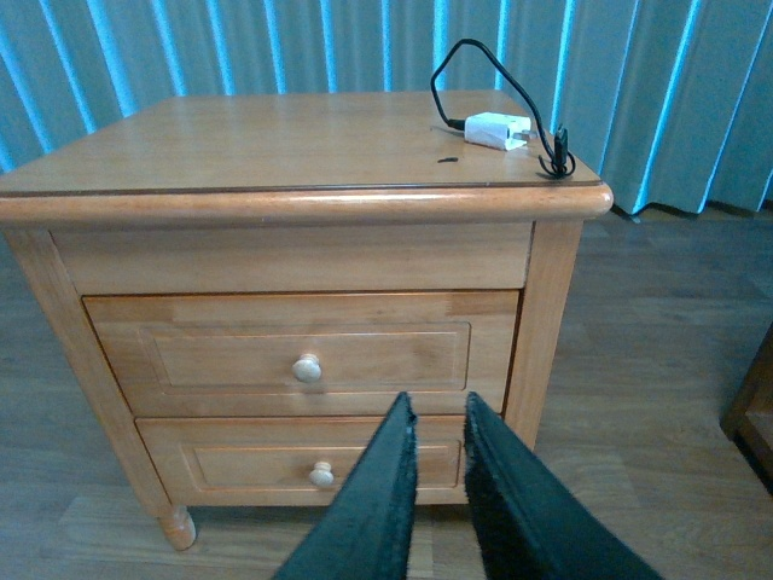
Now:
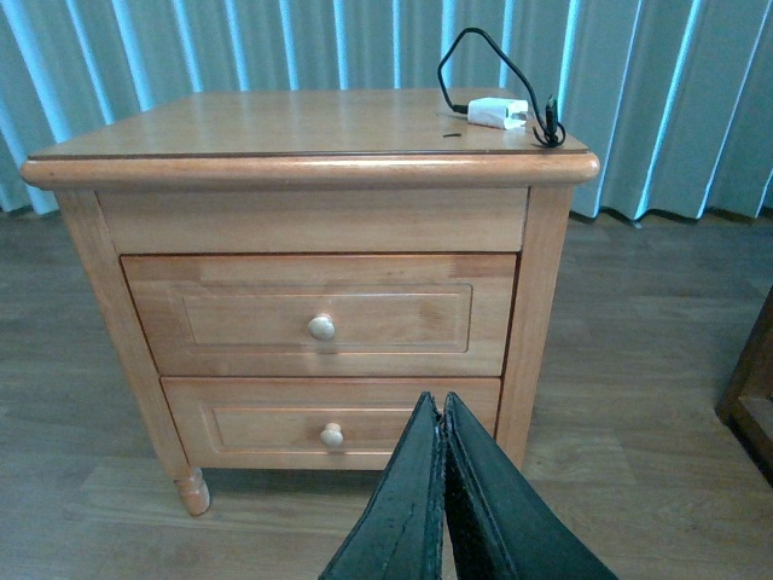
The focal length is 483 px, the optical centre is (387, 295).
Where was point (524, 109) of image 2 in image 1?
[527, 128]
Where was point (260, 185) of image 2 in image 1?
[233, 223]
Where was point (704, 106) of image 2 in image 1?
[706, 98]
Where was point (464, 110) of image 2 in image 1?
[460, 126]
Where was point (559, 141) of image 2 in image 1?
[568, 172]
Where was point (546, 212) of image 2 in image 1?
[552, 247]
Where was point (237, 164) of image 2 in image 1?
[206, 201]
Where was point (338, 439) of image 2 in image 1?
[329, 479]
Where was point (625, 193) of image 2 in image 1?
[623, 188]
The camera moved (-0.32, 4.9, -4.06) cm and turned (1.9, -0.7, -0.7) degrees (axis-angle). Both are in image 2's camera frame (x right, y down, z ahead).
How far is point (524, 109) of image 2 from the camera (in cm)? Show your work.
Same point in image 1: (527, 128)
Lens distortion: small
Corrected for the turn = (527, 128) rotated by (-1.9, 0.7, 0.7) degrees = (534, 147)
Disparity in y = 147 - 109 = 38 px
Pixels from centre = 147 - 295 = -148 px
Depth = (focal length * move down - pixels from centre * move ahead) / disparity = (483 * 4.9 - (-148) * (-4.06)) / 38 = (2366.7 - 600.88) / 38 = 1765.82 / 38 = 46.5 cm
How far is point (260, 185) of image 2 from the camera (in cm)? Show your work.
Same point in image 1: (233, 223)
Lens distortion: small
Corrected for the turn = (233, 223) rotated by (-1.9, 0.7, 0.7) degrees = (241, 238)
Disparity in y = 238 - 185 = 53 px
Pixels from centre = 238 - 295 = -57 px
Depth = (focal length * move down - pixels from centre * move ahead) / disparity = (483 * 4.9 - (-57) * (-4.06)) / 53 = (2366.7 - 231.42) / 53 = 2135.28 / 53 = 40.3 cm
